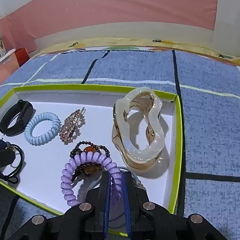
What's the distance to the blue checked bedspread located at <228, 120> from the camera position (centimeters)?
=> 18.0 centimeters
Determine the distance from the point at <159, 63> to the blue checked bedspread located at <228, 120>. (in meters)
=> 0.166 meters
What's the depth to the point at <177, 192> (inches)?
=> 3.6 inches
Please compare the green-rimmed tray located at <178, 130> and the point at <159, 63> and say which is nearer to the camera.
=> the green-rimmed tray located at <178, 130>
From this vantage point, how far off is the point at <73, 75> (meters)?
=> 0.280 meters
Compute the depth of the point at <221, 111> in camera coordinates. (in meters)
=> 0.193 meters
